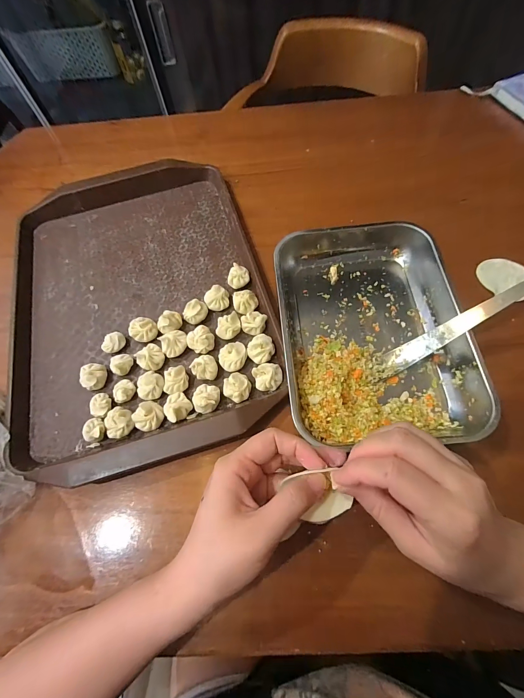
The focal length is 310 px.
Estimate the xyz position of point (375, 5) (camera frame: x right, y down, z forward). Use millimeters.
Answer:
(344, -1043, 927)

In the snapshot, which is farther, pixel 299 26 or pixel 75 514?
pixel 299 26

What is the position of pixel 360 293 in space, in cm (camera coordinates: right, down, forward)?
(12.0, -6.8, 37.3)

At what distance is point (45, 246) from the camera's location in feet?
1.44

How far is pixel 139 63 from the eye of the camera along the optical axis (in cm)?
108.2

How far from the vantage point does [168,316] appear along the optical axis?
1.132ft

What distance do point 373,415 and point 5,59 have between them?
62.86 inches

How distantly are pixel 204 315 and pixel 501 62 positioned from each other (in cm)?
155.5

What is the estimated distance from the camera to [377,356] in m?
0.33

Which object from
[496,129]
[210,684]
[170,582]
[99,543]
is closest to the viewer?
[170,582]

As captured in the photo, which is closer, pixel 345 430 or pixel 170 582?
pixel 170 582

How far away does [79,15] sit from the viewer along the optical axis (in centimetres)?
112.2

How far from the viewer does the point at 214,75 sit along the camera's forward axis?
3.415 feet

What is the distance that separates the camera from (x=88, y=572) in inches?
10.93

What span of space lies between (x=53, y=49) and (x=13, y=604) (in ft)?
5.26

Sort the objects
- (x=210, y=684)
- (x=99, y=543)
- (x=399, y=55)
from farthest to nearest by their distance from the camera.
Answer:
(x=399, y=55), (x=210, y=684), (x=99, y=543)

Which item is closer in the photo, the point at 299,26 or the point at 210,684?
the point at 210,684

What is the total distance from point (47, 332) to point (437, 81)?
1533mm

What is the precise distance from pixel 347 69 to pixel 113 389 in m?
1.00

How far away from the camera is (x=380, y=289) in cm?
37.3

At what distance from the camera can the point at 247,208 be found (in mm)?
457

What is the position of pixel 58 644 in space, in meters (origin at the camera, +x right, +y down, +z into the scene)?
(-0.142, 0.207, 0.214)

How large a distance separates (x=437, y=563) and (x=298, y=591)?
126mm
